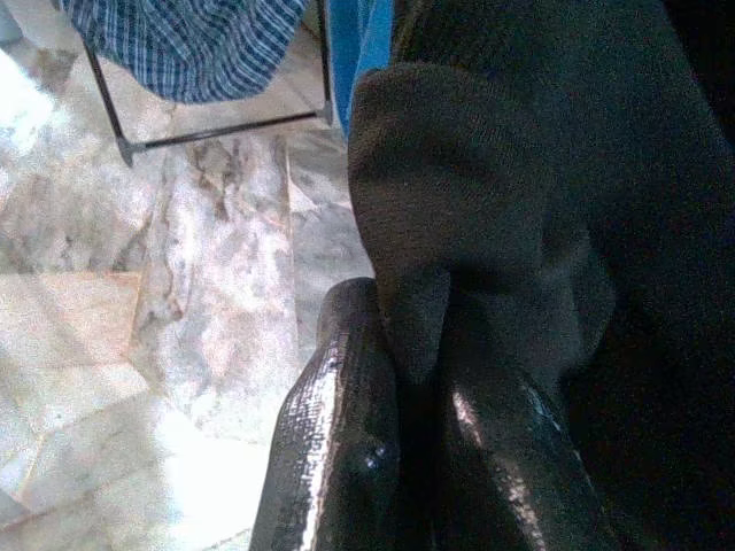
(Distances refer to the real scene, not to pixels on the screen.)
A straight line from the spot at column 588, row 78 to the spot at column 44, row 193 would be 114.8 centimeters long.
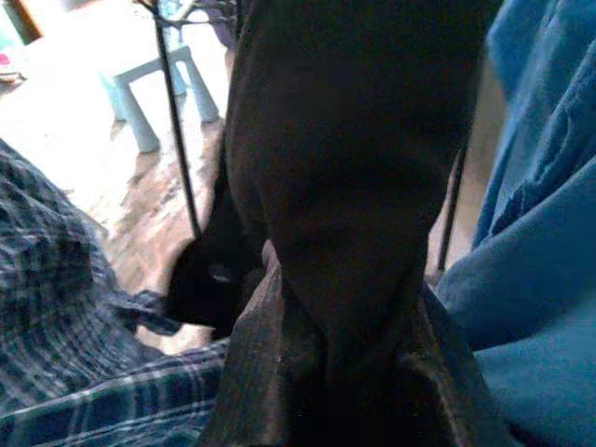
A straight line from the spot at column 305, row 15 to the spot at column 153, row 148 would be 120.0 centimeters long.
